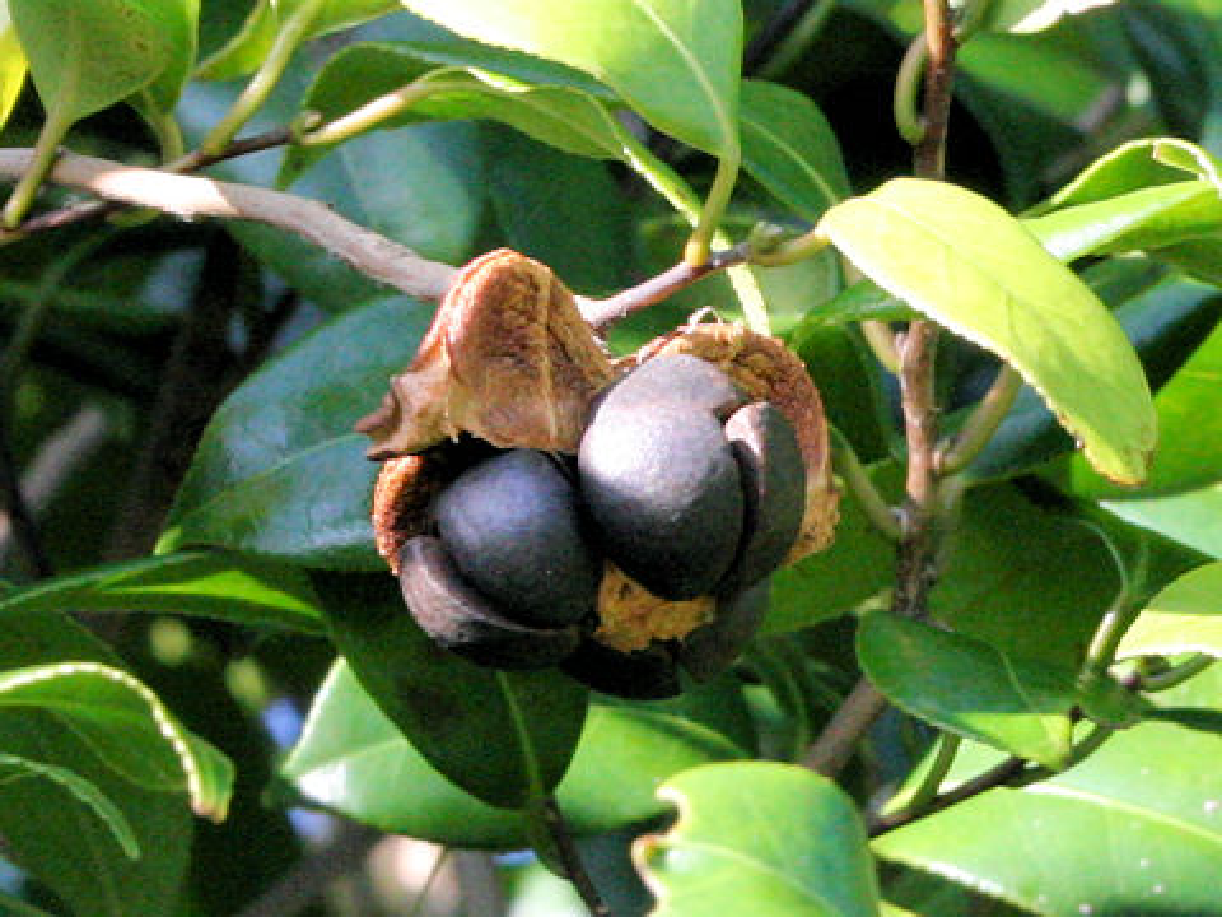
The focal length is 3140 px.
How far off is the sunlit leaf @ (x=1006, y=306) from whoever took this picture? Tell me briefly.

In camera coordinates, the sunlit leaf @ (x=1006, y=306) has a depth of 9.9 inches.

Need depth of the camellia seed pod @ (x=548, y=413) from the camera. Tell me briefly.

Looking through the camera, the camellia seed pod @ (x=548, y=413) is about 10.5 inches away.

Is the camera closer to the dark brown seed @ (x=472, y=615) than to pixel (x=296, y=528)? (Y/N)

Y

From the camera, how far is the glossy green leaf @ (x=451, y=816)? Tell me briefly.

In camera coordinates, the glossy green leaf @ (x=451, y=816) has a depth of 13.5 inches.

Compare the depth of pixel (x=245, y=340) and the glossy black seed @ (x=663, y=495). Which is farther? Tell me briefly.

As for pixel (x=245, y=340) and the glossy black seed @ (x=663, y=495), the farther away is pixel (x=245, y=340).

From this vantage point, how far off is the brown dried husk @ (x=543, y=403)? Tell me briefly.

The z-distance from the camera to the brown dried husk @ (x=543, y=403) is 10.5 inches.

Please report the distance between the lens and pixel (x=1032, y=120). Tell me briefly.

The estimated depth of pixel (x=1032, y=120) from the camera is 15.9 inches.

